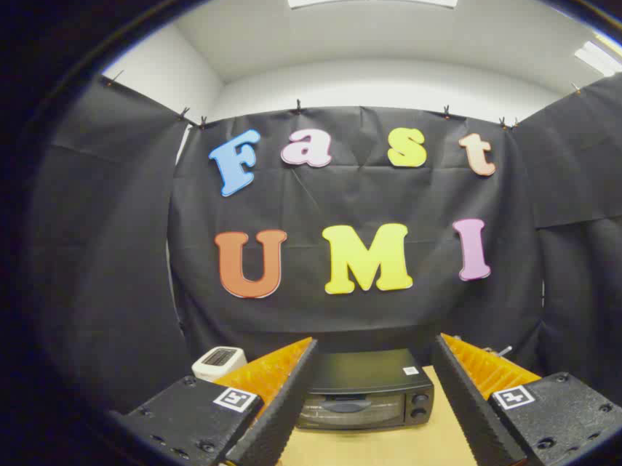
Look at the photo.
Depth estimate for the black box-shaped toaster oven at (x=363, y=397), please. 349 millimeters
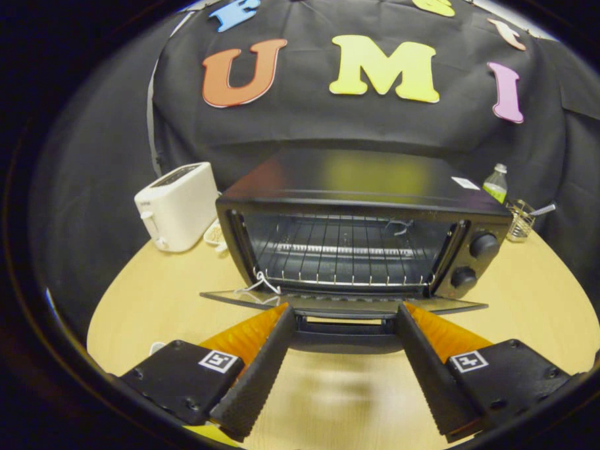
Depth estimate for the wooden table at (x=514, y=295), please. 209 millimeters
